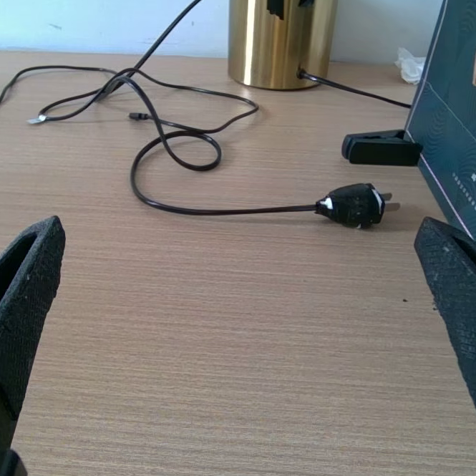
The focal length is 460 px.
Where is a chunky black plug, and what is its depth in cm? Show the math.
Position in the image: (353, 205)
Opposite edges: (357, 184), (357, 227)
Apparent size = 227 − 184 = 43 px
Actual size ≈ 2.9 cm
Depth = focal length × actual size ÷ apparent size = 460 × 2.9 ÷ 43 = 31.0 cm
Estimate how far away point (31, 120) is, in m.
0.441
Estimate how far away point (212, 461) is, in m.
0.186
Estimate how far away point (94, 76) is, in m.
0.533
